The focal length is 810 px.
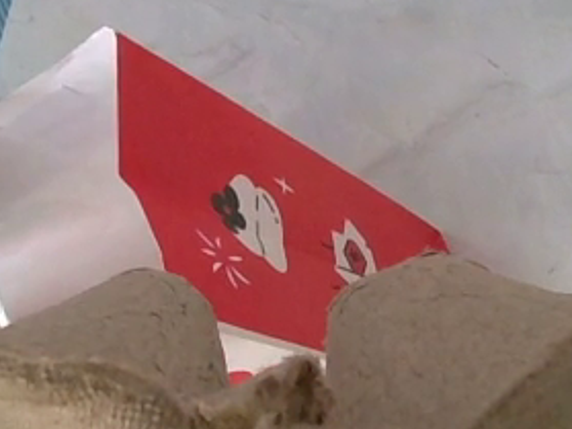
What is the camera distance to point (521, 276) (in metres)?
0.436

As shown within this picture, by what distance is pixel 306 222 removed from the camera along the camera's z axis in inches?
12.81

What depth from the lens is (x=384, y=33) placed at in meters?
0.530

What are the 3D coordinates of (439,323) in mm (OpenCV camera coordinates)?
(16, 11, 82)

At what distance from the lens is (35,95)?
278mm

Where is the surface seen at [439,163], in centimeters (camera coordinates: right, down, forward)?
(9.2, -3.1, 48.2)

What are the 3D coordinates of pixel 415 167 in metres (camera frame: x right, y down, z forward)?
(0.078, -0.029, 0.491)

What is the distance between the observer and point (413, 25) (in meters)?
0.518

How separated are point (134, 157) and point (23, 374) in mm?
186

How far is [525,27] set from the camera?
0.473m

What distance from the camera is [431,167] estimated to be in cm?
48.4

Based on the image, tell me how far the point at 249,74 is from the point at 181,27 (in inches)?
3.59

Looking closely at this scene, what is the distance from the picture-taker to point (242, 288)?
267mm

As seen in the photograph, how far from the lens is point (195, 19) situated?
635mm

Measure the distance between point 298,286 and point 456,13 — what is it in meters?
0.275
